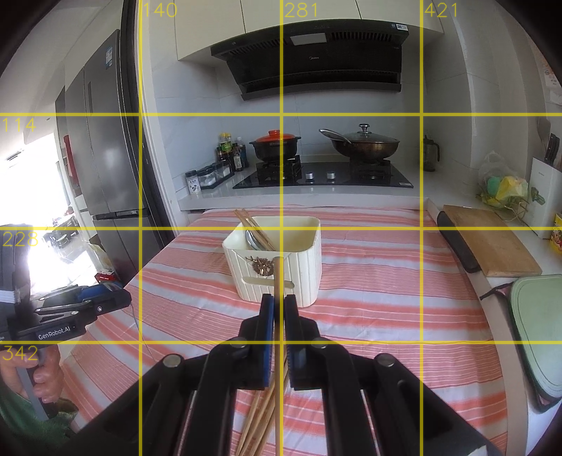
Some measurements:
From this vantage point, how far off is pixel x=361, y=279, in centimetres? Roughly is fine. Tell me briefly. 42 centimetres, roughly.
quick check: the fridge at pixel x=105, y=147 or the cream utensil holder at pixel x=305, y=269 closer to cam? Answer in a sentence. I'd say the cream utensil holder.
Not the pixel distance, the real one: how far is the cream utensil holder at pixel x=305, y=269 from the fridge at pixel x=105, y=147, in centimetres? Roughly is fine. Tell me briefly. About 122 centimetres, straight-line.
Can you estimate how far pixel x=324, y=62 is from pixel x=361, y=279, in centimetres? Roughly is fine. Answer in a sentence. That's roughly 104 centimetres.
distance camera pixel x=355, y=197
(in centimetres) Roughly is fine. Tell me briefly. 70 centimetres.
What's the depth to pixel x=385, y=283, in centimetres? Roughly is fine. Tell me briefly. 40 centimetres or so.
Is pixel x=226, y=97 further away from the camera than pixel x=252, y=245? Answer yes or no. Yes.
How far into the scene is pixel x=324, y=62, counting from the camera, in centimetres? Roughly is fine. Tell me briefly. Maybe 77 centimetres.
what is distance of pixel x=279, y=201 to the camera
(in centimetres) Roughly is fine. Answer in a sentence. I'd say 78 centimetres.
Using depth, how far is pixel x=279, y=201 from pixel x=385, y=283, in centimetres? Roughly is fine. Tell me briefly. Best guess: 50 centimetres.
